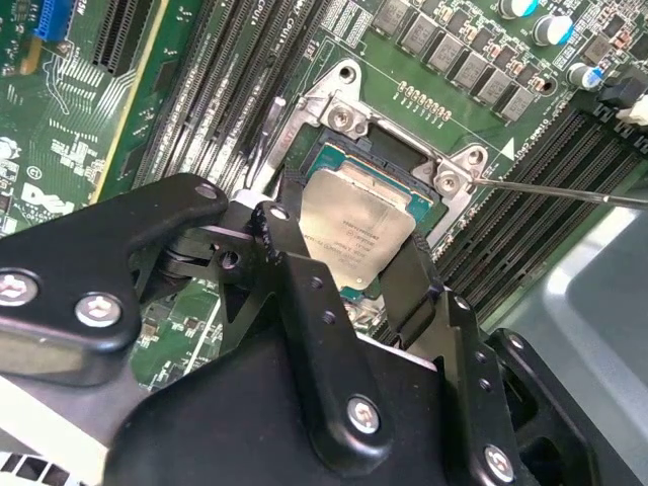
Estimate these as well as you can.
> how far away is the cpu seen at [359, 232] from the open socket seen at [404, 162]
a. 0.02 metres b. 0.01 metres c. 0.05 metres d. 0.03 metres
d. 0.03 metres
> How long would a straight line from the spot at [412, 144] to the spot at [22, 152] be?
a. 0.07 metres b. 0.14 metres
b. 0.14 metres
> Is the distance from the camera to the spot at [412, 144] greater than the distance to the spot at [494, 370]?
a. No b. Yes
b. Yes
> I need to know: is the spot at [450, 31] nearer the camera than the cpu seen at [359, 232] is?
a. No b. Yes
b. Yes
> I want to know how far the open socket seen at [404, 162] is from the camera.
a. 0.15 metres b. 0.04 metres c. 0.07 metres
a. 0.15 metres
